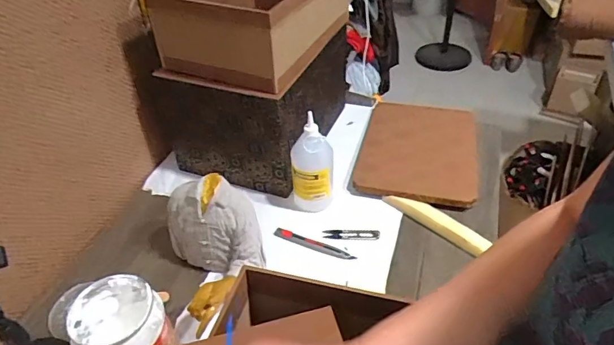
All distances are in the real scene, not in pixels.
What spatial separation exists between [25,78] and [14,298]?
0.362 m

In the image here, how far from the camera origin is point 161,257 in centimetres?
78.4

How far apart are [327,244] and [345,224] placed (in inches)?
2.26

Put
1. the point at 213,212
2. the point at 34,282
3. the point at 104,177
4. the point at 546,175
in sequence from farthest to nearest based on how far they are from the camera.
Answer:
the point at 546,175
the point at 104,177
the point at 34,282
the point at 213,212

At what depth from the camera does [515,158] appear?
1.748m

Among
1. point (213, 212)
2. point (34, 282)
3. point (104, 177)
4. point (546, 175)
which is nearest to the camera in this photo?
point (213, 212)

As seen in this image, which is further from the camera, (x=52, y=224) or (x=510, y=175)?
(x=510, y=175)

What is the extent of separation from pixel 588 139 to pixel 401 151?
976 millimetres

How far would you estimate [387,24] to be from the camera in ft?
6.523

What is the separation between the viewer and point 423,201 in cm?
84.1

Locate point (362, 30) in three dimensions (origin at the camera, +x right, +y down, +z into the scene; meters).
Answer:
(0.234, -0.600, 1.888)

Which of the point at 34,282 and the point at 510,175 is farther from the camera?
the point at 510,175

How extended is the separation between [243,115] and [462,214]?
1.436ft

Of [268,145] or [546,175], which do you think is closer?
[268,145]

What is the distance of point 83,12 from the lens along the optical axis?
760 millimetres

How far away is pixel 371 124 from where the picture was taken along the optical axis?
41.20 inches

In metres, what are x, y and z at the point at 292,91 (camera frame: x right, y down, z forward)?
(-0.026, -0.146, 0.809)

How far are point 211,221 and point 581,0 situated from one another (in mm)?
1377

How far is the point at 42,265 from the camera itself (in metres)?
0.768

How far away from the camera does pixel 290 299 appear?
52.2 cm

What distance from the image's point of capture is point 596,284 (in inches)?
7.78

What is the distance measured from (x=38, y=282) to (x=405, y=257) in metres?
0.631

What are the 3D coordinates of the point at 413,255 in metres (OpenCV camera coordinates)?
(0.182, 0.143, 0.762)
